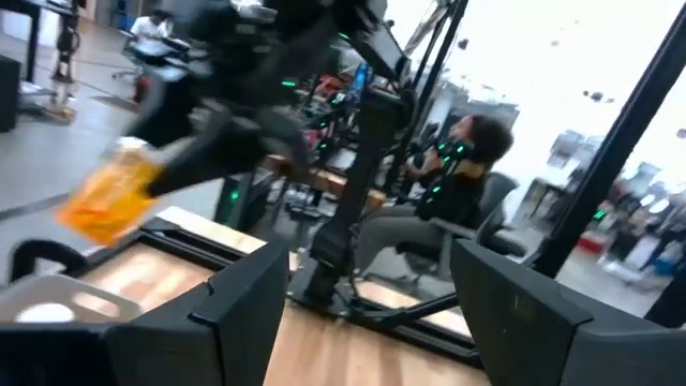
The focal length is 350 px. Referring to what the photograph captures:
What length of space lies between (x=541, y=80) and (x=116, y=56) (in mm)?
6368

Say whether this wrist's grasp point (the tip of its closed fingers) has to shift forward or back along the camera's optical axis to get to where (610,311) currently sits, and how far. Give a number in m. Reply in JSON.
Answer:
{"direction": "back", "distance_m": 0.047}

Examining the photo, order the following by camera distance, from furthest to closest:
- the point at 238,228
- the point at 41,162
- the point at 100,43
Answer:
the point at 100,43 → the point at 41,162 → the point at 238,228

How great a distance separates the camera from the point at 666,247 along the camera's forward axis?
15.146 ft

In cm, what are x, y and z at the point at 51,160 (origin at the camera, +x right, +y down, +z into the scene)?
(-218.6, -26.3, 255.7)

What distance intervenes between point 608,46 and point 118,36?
23.698 feet

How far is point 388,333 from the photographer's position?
0.68 metres

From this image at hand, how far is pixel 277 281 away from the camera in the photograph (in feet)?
0.30

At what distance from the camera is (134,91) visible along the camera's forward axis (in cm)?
496.7

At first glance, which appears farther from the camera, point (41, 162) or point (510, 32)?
point (510, 32)

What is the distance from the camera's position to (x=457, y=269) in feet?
0.33

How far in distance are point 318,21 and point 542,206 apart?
207.94 inches

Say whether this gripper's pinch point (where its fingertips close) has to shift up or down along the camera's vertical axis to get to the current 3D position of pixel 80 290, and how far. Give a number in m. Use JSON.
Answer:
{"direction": "down", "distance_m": 0.096}

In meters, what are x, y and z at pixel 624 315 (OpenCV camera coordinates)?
(0.050, 0.021, 0.061)

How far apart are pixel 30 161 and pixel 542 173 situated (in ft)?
17.59

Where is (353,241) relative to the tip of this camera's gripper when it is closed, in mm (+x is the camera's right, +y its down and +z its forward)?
(4, 65, 522)

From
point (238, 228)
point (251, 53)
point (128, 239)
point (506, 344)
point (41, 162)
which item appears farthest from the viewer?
point (41, 162)

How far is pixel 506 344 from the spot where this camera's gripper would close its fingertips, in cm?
4.4

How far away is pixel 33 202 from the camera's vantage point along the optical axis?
2027 millimetres

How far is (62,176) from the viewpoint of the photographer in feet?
7.90

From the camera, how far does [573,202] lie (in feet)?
1.92

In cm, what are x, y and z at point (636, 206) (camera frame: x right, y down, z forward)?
(398.8, 14.9, 470.0)

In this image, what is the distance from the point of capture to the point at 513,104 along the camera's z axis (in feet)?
14.92

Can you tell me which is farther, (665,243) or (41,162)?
(665,243)

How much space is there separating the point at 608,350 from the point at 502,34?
5.21m

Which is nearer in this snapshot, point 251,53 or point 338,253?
point 251,53

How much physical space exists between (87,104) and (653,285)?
24.922 feet
